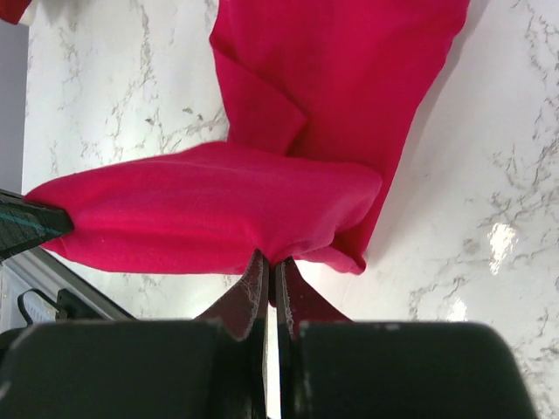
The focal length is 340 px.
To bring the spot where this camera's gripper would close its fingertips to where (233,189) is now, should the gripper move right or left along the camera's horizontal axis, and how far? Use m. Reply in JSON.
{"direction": "left", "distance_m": 0.019}

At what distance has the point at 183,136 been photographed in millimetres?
403

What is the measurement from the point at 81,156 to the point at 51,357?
1.807 feet

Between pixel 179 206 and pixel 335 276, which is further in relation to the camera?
pixel 335 276

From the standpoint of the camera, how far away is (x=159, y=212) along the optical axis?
0.164 meters

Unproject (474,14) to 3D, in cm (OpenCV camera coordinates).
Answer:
(14.7, -14.6, 25.2)

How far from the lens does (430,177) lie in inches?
11.13

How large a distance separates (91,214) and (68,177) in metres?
0.026

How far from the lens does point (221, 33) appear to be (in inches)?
13.04

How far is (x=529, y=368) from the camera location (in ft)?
0.876

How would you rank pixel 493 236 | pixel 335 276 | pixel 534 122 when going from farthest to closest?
pixel 335 276 → pixel 493 236 → pixel 534 122

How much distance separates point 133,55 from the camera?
42.3 cm

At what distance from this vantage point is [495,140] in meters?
0.257

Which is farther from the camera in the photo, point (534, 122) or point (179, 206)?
point (534, 122)

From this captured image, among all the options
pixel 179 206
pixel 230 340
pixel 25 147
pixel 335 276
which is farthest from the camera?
pixel 25 147

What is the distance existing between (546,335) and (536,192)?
0.111 metres

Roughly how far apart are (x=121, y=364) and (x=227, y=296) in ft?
0.208

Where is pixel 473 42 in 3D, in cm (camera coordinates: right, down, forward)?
(14.8, -12.7, 25.5)

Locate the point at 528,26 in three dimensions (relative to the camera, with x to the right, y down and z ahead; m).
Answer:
(0.177, -0.130, 0.238)

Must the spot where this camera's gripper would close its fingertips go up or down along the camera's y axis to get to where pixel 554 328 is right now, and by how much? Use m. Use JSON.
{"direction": "down", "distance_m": 0.069}

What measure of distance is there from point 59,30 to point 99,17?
0.294ft

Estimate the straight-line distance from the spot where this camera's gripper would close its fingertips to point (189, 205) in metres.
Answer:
0.048

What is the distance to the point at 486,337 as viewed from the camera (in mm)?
33

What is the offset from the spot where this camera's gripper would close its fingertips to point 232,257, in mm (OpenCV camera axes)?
(-19, 1, 9)

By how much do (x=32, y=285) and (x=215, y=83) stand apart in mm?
537

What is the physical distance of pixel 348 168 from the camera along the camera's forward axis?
10.19 inches
